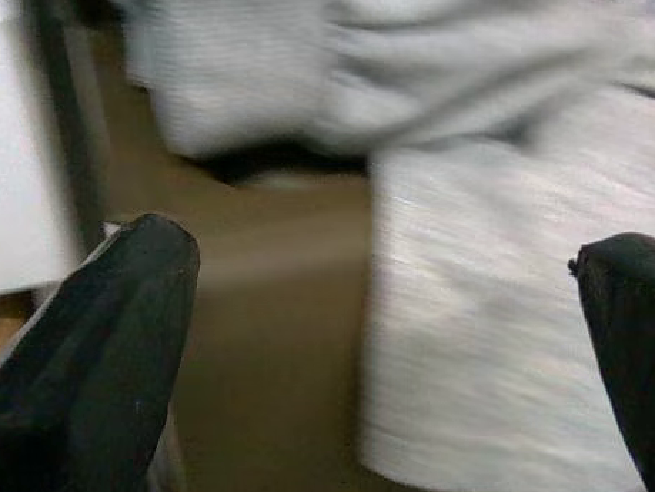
Input: Report the depth value at the point at (624, 394).
Output: 8.6 centimeters.
Input: Depth to the point at (247, 193), please.
Output: 18.6 centimeters.
Input: camera to the point at (286, 178) distance pls
Output: 19.2 centimeters.
Input: Of the two, the point at (314, 79) and the point at (163, 401), which one is farther back?
Output: The point at (314, 79).
Input: Which is farther out, the point at (560, 488) or the point at (631, 260)?
Output: The point at (560, 488).
